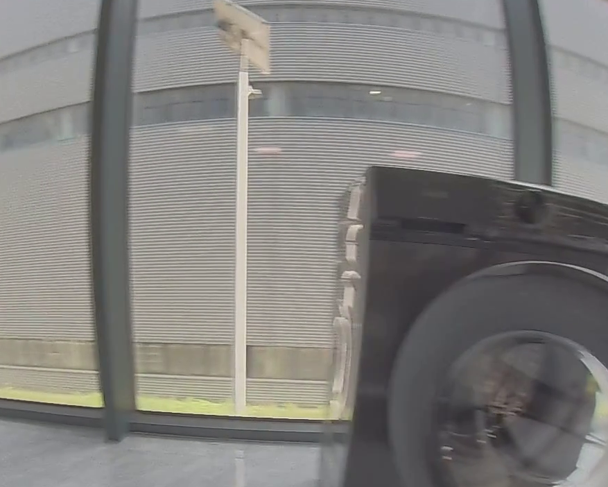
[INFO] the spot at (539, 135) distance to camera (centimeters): 115.2
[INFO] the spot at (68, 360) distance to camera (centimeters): 118.4
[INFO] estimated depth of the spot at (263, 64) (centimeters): 124.3
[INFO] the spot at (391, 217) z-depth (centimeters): 58.7
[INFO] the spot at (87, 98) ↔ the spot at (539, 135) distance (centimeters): 155.8
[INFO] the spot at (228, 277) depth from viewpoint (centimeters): 123.4
